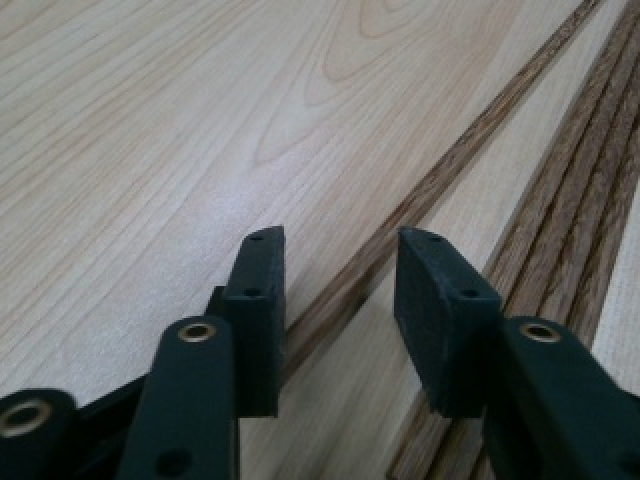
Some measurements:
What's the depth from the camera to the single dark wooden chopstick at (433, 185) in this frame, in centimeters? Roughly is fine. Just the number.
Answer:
14
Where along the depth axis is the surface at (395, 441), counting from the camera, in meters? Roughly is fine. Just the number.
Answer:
0.10
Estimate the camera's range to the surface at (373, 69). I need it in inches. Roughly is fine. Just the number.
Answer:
6
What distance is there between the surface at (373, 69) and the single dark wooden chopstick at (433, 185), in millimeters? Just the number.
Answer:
55
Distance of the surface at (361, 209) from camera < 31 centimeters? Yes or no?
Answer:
Yes
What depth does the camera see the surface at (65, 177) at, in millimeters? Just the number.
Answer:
125
